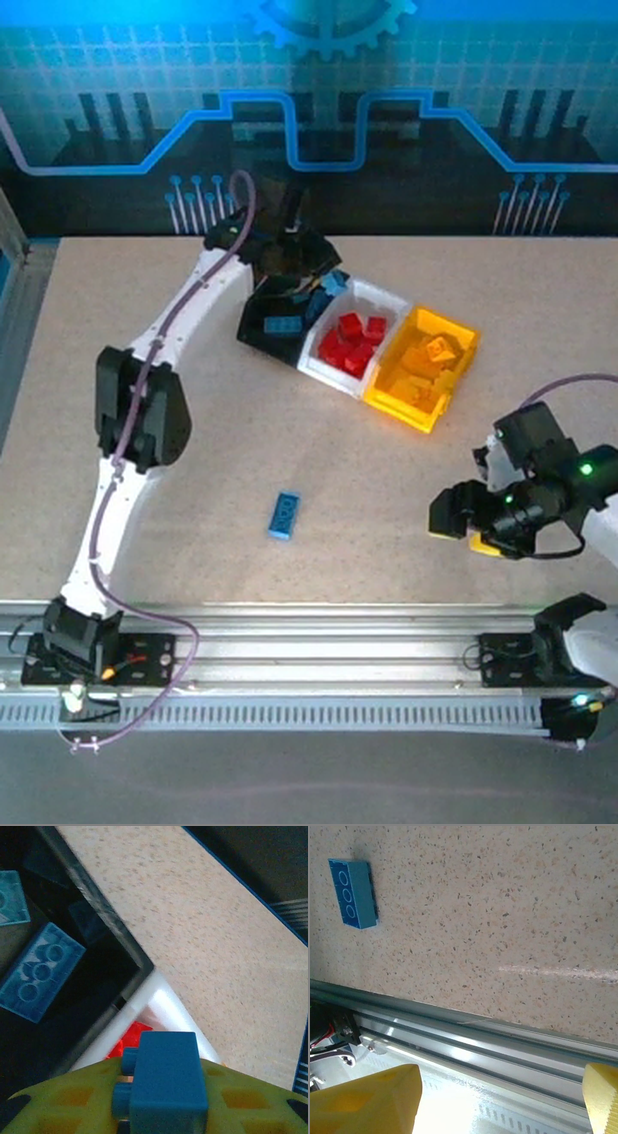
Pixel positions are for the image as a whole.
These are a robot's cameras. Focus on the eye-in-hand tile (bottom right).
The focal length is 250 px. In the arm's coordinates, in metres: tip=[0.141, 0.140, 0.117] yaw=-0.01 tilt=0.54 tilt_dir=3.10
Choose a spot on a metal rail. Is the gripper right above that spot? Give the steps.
Metal rail: at (535, 1044)
Where the gripper would land: (580, 973)
Offset right in the picture ~ -0.033 m
Offset up in the picture ~ -0.083 m
Picture right, in the arm's axes = (cos(yaw), sin(yaw)) = (cos(-0.01), sin(-0.01)) = (1.000, -0.010)
Picture up, in the arm's axes = (-sin(yaw), cos(yaw)) = (0.010, 1.000)
Move = offset right * picture right + offset up * picture up = -0.033 * (1.000, -0.010) + (-0.083) * (0.010, 1.000) = (-0.034, -0.083) m
Goal = tip + move = (0.141, 0.140) + (-0.034, -0.083) = (0.107, 0.057) m
Length of the move = sqrt((-0.034)**2 + (-0.083)**2) = 0.090 m
Lined up (within 0.02 m)? 0.090 >= 0.02, so no
